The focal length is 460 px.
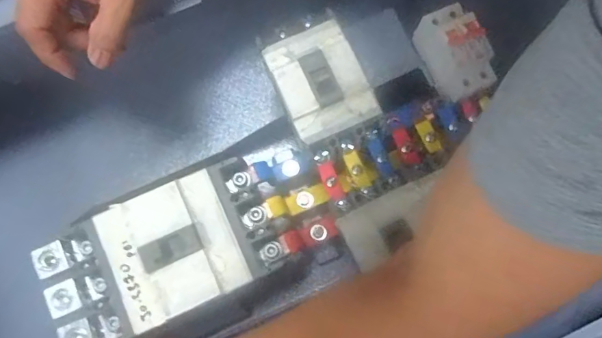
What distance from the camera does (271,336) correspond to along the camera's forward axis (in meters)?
0.31

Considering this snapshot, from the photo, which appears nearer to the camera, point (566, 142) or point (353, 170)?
point (566, 142)

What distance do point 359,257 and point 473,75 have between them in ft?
0.63

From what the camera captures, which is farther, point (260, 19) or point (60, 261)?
point (260, 19)

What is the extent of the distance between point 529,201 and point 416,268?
0.244 ft

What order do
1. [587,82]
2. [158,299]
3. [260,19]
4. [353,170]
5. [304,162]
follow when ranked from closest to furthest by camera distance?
[587,82], [158,299], [353,170], [304,162], [260,19]

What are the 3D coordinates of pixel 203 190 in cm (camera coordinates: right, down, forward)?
(-8.2, 1.8, 39.6)

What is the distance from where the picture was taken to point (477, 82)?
1.358 feet

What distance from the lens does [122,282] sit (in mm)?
386

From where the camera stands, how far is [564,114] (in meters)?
0.16

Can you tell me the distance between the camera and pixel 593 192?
6.43 inches

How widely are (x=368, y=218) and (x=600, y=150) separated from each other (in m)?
0.24

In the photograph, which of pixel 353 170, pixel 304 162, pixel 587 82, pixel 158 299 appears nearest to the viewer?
pixel 587 82

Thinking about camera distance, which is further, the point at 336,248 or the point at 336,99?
the point at 336,248

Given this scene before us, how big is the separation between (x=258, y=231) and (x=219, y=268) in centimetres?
4.4

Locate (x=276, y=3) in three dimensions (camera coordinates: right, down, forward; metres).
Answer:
(-0.029, -0.198, 0.558)

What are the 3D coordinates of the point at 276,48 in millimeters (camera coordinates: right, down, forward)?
(-22, -108, 416)

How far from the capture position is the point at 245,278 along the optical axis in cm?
38.1

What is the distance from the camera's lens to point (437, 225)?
0.728ft

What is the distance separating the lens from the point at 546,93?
166mm

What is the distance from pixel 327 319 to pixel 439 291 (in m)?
0.08

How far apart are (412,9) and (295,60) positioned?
0.21 meters

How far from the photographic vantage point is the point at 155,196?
0.40m
